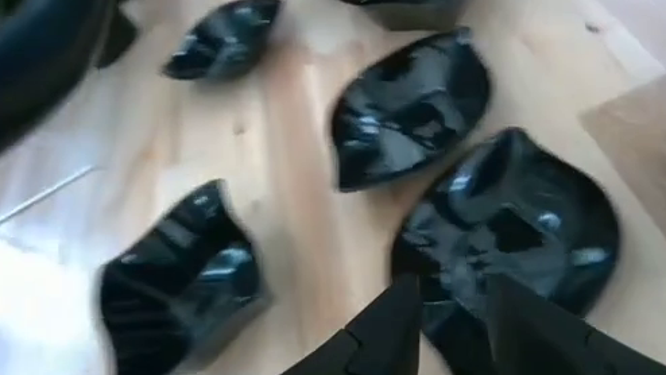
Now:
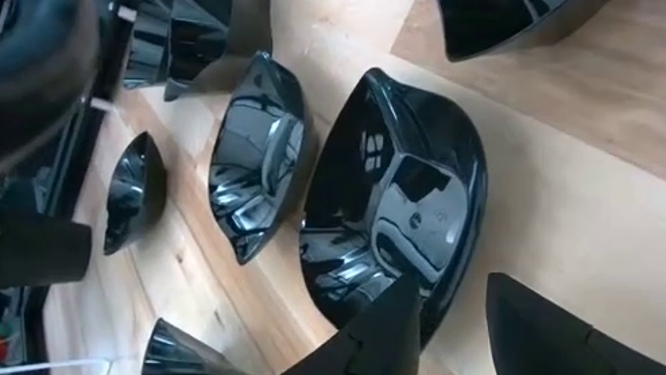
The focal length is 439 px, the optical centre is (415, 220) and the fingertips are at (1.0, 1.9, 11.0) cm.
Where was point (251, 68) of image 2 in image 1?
[443, 37]
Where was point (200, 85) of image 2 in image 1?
[369, 9]
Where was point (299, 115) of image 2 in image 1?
[466, 106]
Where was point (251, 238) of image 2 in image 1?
[366, 178]
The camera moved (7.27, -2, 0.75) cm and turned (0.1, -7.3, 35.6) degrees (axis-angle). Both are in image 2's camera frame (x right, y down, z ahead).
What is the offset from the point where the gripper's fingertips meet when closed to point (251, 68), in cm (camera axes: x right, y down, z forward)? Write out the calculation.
In image 1: (443, 37)
Lens distortion: small
With the camera's turn undone = (443, 37) rotated by (-0.1, 7.3, -35.6) degrees = (384, 39)
Shift in x = 384 - 251 = 133 px
Pixels from centre = 384 - 415 = -31 px
Depth = (focal length × move right - pixels from centre × move ahead) / shift = (439 × 7.27 - (-31) × 0.75) / 133 = (3191.53 - (-23.25)) / 133 = 3214.78 / 133 = 24.2 cm
Right of the camera = (x - centre x) × depth / focal length = (251 - 415) × 24.2 / 439 = -9.0 cm
Down from the camera = (y - centre y) × depth / focal length = (68 - 220) × 24.2 / 439 = -8.4 cm
Offset = (right, down, depth) - fingertips = (-9.0, -8.4, 24.2) - (1.0, 1.9, 11.0) = (-10.0, -10.3, 13.2) cm
Is that point where the fingertips would close? no
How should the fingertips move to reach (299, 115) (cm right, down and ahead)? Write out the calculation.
In image 1: (466, 106)
Lens distortion: small
With the camera's turn undone = (466, 106) rotated by (-0.1, 7.3, -35.6) degrees = (443, 80)
Shift in x = 443 - 299 = 144 px
Pixels from centre = 443 - 415 = 28 px
Depth = (focal length × move right - pixels from centre × move ahead) / shift = (439 × 7.27 - 28 × 0.75) / 144 = (3191.53 - 21) / 144 = 3170.53 / 144 = 22.0 cm
Right of the camera = (x - centre x) × depth / focal length = (299 - 415) × 22.0 / 439 = -5.8 cm
Down from the camera = (y - centre y) × depth / focal length = (115 - 220) × 22.0 / 439 = -5.3 cm
Offset = (right, down, depth) - fingertips = (-5.8, -5.3, 22.0) - (1.0, 1.9, 11.0) = (-6.8, -7.2, 11.0) cm
Is that point where the fingertips would close? no
